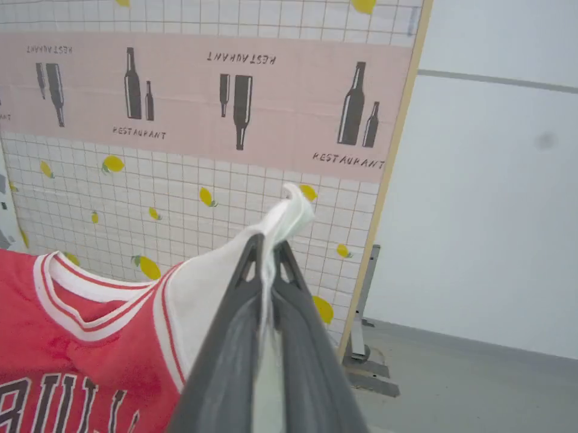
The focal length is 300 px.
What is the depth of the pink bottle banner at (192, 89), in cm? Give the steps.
True size ~ 29.3 cm
Edge pixels: (185, 154), (198, 36)
Size in the image = sqrt((198 - 185)**2 + (154 - 36)**2) = 119 px
Distance from the camera = focal length * true size / size in the image = 300 * 29.3 / 119 = 73.9 cm
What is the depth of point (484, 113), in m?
0.769
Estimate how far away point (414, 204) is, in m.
0.883
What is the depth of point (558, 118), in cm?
73.0
